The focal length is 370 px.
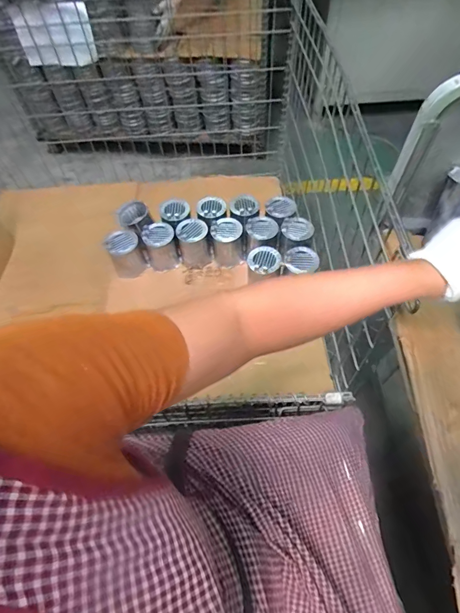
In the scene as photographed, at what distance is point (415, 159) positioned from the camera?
0.510 m

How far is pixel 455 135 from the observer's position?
0.495 meters

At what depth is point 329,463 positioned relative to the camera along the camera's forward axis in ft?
1.958

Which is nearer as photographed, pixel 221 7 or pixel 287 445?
pixel 287 445

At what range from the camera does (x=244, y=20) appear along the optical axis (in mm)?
1237

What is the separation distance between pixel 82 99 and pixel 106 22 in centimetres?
40.6

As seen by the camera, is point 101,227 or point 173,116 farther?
point 173,116

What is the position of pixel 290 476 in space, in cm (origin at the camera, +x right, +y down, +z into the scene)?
(9.2, 25.7, 55.3)

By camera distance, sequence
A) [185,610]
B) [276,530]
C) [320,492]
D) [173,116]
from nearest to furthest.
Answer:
[185,610] → [276,530] → [320,492] → [173,116]

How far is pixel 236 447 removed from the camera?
55.3 centimetres

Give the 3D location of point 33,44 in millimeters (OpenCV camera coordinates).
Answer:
(-582, -776, 1081)

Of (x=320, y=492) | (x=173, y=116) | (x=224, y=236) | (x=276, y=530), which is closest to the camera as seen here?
(x=276, y=530)

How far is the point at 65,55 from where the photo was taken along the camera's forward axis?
44.63 inches

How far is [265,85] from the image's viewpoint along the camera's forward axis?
1475mm

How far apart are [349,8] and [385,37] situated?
0.804 ft

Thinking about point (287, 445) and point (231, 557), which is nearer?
point (231, 557)

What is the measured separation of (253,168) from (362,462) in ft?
4.809

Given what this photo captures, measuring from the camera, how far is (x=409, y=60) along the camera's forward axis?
169.3 cm

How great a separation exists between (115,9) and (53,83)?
44.7 centimetres

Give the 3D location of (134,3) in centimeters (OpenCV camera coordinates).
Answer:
(-28.1, -88.8, 107.2)

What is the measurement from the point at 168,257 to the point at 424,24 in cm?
154.0

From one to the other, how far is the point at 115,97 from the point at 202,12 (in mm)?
479

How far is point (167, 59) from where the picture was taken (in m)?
1.345
